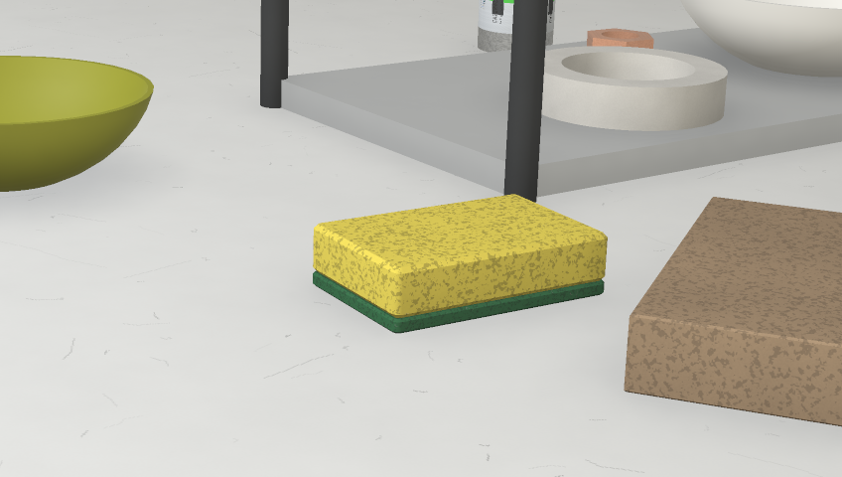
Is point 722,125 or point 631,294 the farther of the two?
point 722,125

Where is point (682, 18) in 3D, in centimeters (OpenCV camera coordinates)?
(20.6, -17.3, 136.9)

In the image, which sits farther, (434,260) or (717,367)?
(434,260)

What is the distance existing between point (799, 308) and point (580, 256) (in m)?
0.113

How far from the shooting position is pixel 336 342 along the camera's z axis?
669 millimetres

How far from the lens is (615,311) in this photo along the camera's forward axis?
0.714 m

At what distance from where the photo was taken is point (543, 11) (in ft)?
2.724

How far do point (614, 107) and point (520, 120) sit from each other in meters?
0.110

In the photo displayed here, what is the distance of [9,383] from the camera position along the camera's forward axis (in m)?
0.620

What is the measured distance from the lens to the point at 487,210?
752 millimetres

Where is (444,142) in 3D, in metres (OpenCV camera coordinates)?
(0.012, -0.050, 0.908)

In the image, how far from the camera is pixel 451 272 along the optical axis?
0.685 meters

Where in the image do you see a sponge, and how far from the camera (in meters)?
[458, 261], 0.686 meters

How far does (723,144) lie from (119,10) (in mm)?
555

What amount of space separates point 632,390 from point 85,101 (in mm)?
410

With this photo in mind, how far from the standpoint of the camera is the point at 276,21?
1017 millimetres

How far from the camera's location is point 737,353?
2.011 feet

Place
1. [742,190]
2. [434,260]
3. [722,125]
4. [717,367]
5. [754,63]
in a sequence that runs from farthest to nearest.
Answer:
[754,63] > [722,125] > [742,190] > [434,260] > [717,367]
